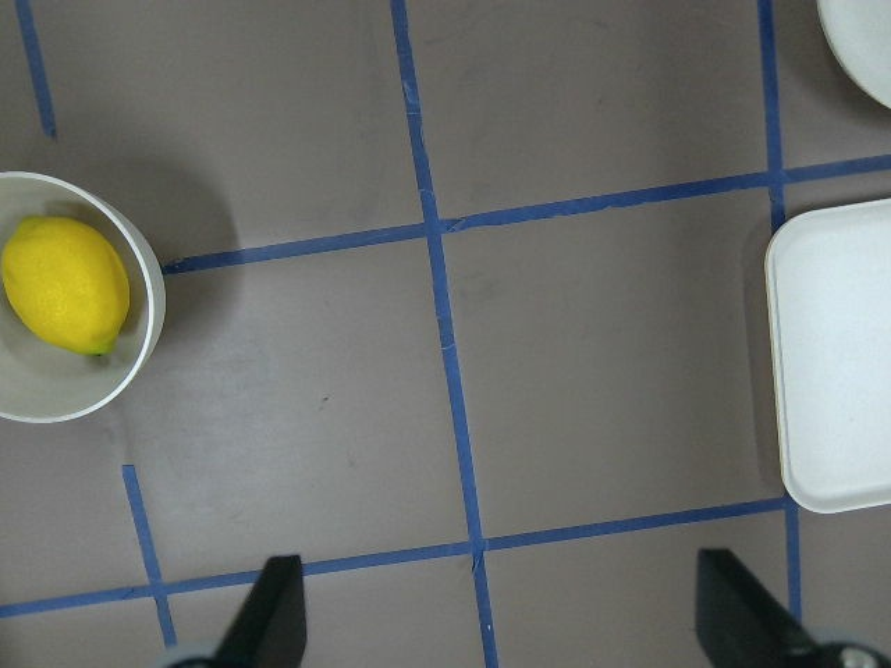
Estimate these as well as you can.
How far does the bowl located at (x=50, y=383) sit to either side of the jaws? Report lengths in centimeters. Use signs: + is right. -27.8
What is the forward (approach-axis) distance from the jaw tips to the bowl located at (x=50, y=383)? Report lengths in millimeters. 269
